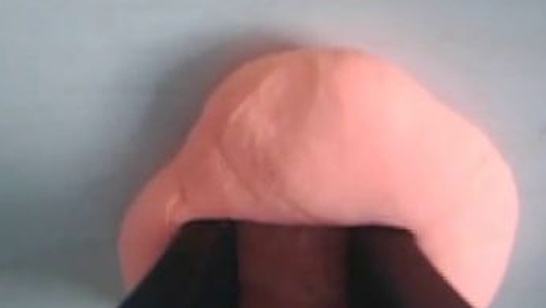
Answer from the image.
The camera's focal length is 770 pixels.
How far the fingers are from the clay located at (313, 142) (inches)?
0.9 inches
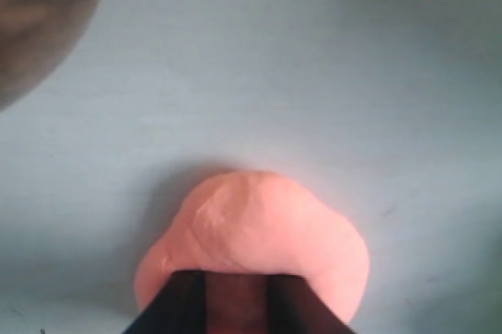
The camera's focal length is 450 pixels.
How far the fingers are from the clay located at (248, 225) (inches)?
0.9 inches
